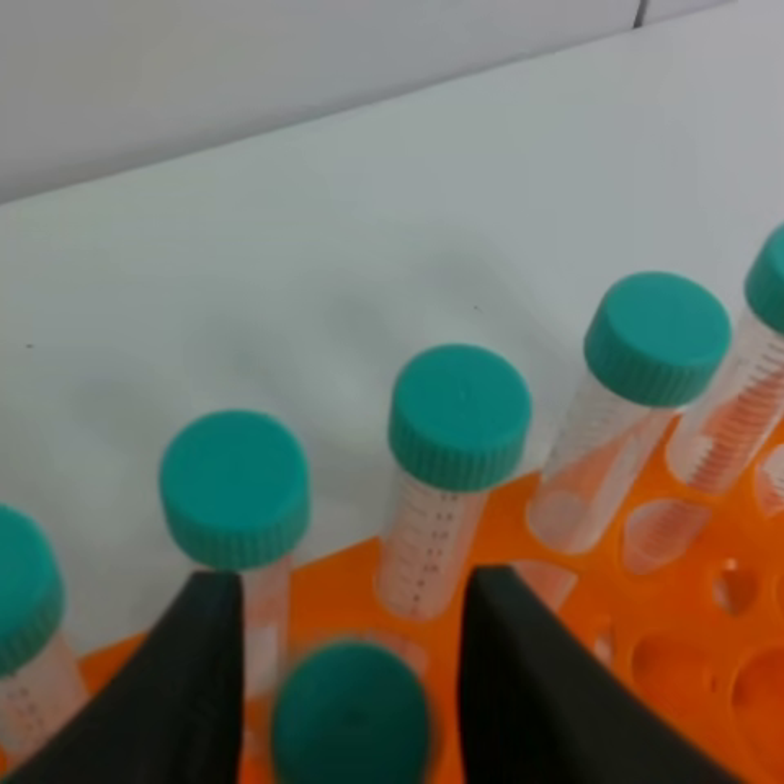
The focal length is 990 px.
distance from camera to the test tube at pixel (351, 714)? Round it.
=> 11 cm
